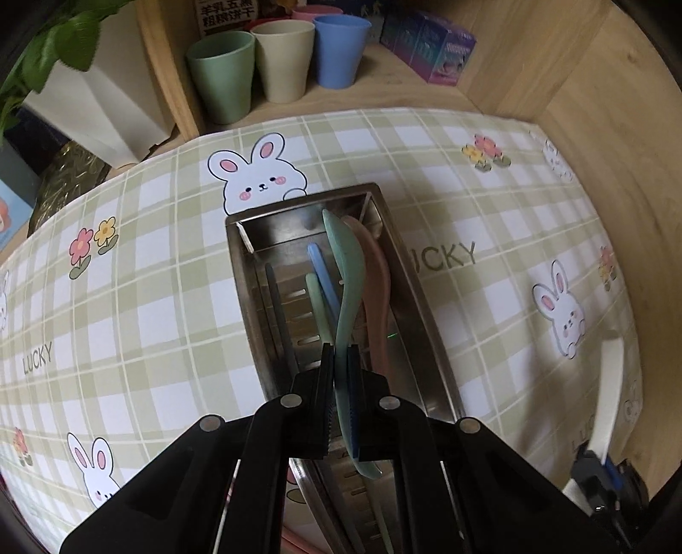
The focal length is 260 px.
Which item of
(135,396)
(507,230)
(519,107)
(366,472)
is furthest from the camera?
(519,107)

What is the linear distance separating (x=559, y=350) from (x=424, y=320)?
0.579 feet

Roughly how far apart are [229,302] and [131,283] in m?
0.09

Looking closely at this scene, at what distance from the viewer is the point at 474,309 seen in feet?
0.60

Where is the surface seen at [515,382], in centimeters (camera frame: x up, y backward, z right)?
(-8.0, -16.7, 14.4)

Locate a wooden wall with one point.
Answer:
[618,141]

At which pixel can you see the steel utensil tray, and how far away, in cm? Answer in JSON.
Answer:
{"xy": [431, 341], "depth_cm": 13.2}

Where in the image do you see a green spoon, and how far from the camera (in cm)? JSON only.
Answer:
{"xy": [348, 273], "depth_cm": 13.0}

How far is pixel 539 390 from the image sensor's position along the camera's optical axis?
166 millimetres

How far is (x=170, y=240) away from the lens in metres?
0.17

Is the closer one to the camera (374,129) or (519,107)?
(374,129)

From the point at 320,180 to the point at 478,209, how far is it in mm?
147

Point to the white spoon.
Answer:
(610,392)

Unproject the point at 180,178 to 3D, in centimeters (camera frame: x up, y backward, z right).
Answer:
(9.5, -19.3, -14.5)

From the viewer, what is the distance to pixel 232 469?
0.203 feet

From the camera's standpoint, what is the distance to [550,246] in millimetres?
216

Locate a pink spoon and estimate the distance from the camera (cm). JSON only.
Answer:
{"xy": [377, 277], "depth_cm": 15.1}

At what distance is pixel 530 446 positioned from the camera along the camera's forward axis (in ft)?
0.49

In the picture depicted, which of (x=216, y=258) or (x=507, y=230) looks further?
(x=507, y=230)

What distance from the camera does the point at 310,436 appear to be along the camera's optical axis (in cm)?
6.7

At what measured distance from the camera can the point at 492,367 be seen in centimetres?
16.9

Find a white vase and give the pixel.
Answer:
[102, 115]

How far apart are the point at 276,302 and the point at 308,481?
0.11 m
